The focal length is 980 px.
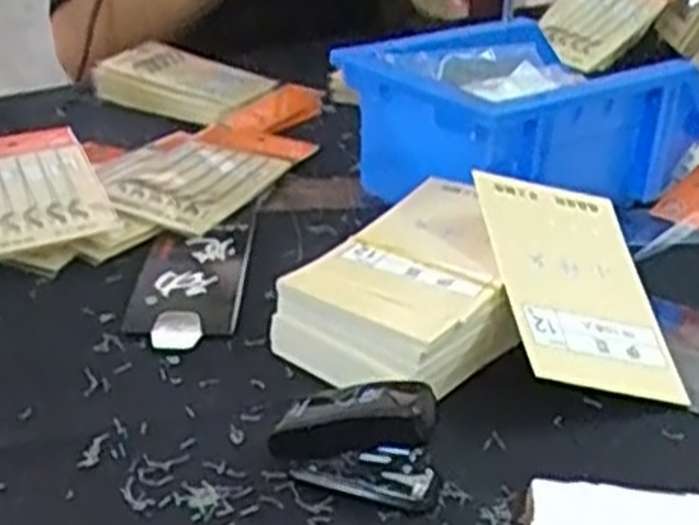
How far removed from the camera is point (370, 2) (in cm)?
95.1

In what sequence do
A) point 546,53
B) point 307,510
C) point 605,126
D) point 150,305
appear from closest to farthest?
point 307,510 → point 150,305 → point 605,126 → point 546,53

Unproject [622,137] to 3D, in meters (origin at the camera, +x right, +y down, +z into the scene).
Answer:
(0.138, -0.063, 0.503)

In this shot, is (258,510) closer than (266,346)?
Yes

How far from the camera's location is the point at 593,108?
18.87 inches

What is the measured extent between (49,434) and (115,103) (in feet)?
1.21

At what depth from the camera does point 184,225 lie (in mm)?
491

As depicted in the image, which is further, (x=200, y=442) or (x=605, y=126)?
(x=605, y=126)

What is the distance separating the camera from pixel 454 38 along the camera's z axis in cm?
56.3

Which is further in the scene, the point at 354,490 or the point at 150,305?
the point at 150,305

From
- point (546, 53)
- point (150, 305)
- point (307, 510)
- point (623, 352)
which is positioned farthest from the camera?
point (546, 53)

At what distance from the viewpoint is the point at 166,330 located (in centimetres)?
40.8

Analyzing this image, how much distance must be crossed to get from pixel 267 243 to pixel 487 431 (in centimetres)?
17.9

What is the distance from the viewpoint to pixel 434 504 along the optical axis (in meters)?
0.32

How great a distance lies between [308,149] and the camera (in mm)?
611

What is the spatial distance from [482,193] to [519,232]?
0.02m

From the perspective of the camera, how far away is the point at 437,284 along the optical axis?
0.38 m

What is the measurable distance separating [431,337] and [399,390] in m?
0.04

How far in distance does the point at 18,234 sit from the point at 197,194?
10.3cm

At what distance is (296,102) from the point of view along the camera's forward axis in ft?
2.21

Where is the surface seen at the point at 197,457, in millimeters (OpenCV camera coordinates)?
(-53, 68, 340)

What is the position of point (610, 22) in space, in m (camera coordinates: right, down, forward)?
(0.211, -0.195, 0.804)

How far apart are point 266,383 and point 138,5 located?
1.661 ft
